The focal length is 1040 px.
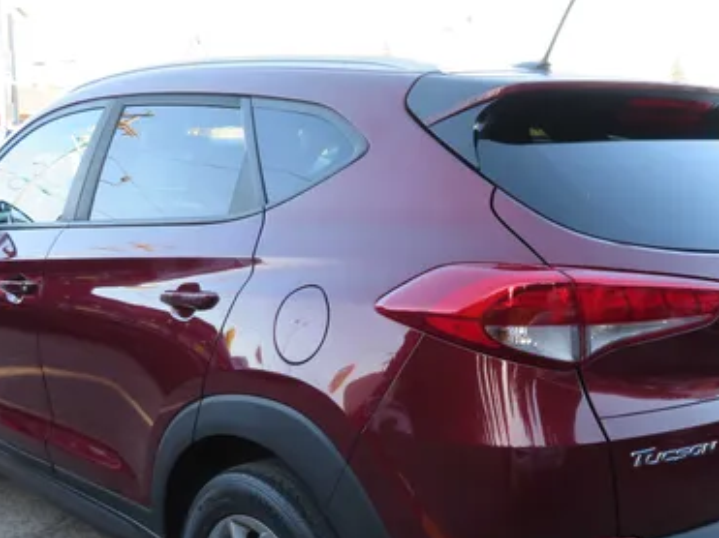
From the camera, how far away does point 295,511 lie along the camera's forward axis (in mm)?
2443

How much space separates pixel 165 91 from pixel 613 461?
6.25ft

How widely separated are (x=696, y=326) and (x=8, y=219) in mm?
2738

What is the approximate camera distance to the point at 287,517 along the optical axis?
8.04ft

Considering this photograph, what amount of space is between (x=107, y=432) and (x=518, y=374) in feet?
5.31

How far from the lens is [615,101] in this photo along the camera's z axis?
2.58 m

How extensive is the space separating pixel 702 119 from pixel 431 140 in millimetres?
844

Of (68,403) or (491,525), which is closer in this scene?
(491,525)

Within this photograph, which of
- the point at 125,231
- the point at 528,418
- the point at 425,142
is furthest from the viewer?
the point at 125,231

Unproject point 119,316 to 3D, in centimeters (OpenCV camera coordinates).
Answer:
(-70, 14, 308)

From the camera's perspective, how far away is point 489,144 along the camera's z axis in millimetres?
2384

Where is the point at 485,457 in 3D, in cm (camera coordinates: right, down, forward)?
(26, 39, 209)

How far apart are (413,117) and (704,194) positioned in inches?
29.0

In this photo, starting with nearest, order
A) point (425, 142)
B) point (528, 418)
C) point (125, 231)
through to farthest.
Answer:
point (528, 418)
point (425, 142)
point (125, 231)

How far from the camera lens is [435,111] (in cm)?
247

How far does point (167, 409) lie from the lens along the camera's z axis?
288 cm

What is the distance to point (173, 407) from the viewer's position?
9.36 feet

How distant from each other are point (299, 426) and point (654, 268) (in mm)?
879

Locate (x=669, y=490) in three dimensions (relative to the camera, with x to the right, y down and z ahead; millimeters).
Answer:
(669, 477, 2173)

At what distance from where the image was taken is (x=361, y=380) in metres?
2.26

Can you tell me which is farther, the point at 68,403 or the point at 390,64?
the point at 68,403

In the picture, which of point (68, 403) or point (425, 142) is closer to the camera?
point (425, 142)

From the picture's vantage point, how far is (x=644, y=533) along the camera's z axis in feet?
7.07
